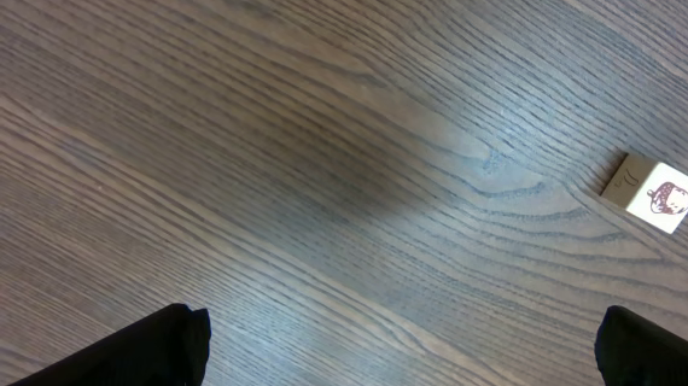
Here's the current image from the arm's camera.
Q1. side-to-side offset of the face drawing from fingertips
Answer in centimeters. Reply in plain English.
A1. I need to move sideways to line up with the face drawing, and the move is 15.1 centimetres to the right.

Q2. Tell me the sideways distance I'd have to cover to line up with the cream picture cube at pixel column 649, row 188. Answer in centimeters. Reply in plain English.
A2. To line the gripper up with the cream picture cube at pixel column 649, row 188, it needs to move 13.9 centimetres to the right.

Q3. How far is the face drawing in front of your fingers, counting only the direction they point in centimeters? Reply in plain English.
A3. Measured along the approach axis, the fingertips are short of the face drawing by 11.2 centimetres.

